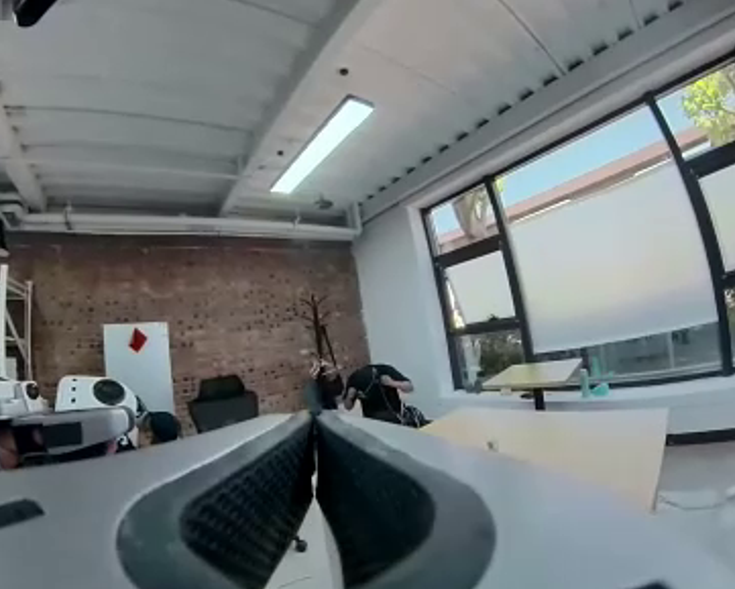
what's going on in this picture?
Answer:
a gripper's two dark-padded fingers are in front of a room with a brick wall, big windows, tables, an office chair and a person in dark clothes bending over.
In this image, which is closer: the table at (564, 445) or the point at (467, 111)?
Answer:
It looks like the table at (564, 445) is nearer.
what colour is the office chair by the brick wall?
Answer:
the office chair is black.
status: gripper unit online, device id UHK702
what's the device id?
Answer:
it's UHK702
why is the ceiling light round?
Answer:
it isn't round, the ceiling light is a long rectangular panel.
